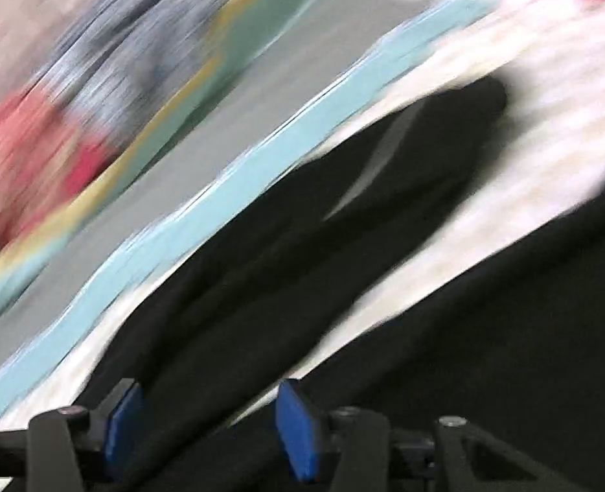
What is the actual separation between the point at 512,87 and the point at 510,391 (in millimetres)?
231

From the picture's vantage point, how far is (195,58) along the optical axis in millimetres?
668

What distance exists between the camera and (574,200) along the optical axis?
242mm

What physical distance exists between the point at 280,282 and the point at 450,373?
12.6 cm

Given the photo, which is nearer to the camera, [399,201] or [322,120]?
[399,201]

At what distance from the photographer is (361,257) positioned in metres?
0.290

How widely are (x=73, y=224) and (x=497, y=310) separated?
518 mm

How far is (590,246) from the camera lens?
0.218 metres

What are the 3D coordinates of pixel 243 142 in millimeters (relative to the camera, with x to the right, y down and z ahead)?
(-61, -111, 509)

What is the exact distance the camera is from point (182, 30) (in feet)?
2.181

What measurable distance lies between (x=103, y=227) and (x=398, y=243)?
38.5cm

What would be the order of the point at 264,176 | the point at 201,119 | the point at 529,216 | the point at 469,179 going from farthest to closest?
the point at 201,119 > the point at 264,176 > the point at 469,179 > the point at 529,216

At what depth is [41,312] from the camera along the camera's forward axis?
0.515 meters

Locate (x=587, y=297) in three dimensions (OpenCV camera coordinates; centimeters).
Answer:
(14.0, 2.1, 20.3)

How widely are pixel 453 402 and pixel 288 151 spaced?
29.9cm

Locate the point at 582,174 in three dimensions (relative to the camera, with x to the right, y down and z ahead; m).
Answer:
(0.166, -0.043, 0.248)

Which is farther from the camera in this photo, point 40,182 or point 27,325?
point 40,182

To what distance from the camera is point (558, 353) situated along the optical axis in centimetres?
19.5

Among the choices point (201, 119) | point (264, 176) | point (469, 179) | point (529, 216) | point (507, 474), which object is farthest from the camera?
point (201, 119)

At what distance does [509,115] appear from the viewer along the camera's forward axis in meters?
0.310

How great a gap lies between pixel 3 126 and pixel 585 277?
0.761 m

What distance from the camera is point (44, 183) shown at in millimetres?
617
